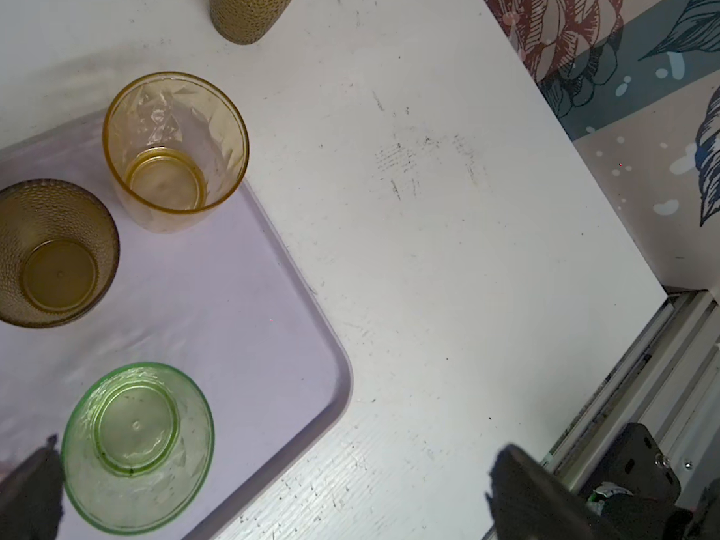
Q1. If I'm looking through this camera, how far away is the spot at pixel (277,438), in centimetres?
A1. About 32.7 cm from the camera.

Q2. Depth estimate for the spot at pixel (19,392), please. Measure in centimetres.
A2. 24.7 cm or so.

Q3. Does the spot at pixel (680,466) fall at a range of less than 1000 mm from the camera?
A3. Yes.

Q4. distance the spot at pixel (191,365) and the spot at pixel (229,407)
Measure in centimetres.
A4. I get 3.9 cm.

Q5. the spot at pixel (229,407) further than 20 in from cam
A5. No.

